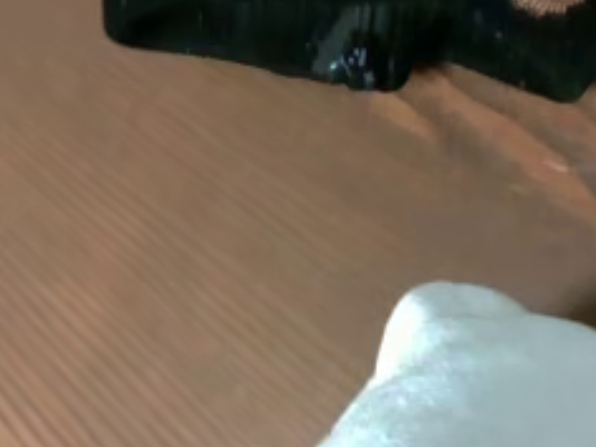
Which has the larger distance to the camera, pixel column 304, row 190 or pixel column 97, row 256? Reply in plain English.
Pixel column 97, row 256.
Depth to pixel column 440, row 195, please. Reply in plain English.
The camera is 9.3 inches from pixel column 440, row 195.
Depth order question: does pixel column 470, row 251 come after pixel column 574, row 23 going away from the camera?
yep
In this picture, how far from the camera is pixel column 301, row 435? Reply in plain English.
Depth: 9.9 inches.
